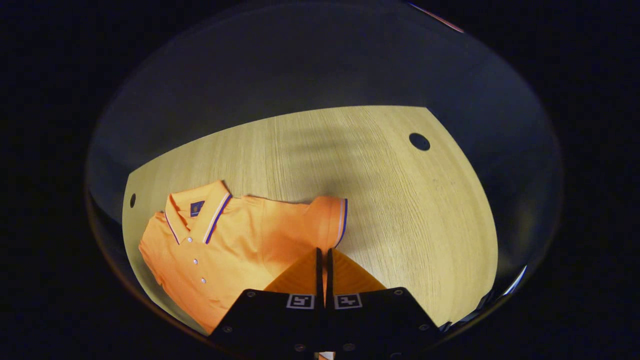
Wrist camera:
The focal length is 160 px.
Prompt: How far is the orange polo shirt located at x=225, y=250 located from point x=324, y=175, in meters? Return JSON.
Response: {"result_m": 0.216}

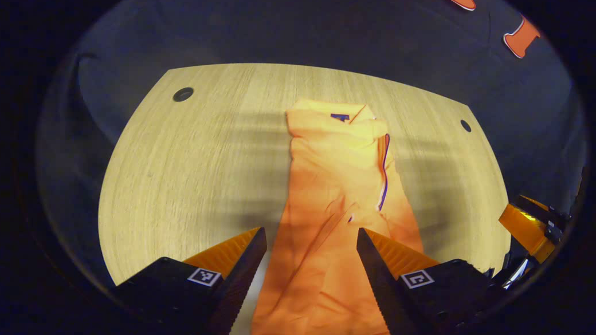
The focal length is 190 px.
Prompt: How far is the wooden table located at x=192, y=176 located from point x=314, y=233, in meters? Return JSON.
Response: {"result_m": 0.220}

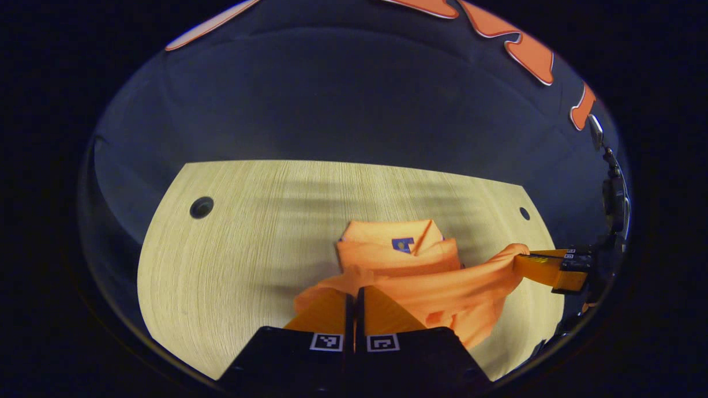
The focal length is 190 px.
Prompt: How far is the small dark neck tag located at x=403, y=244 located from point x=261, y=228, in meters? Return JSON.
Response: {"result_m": 0.250}

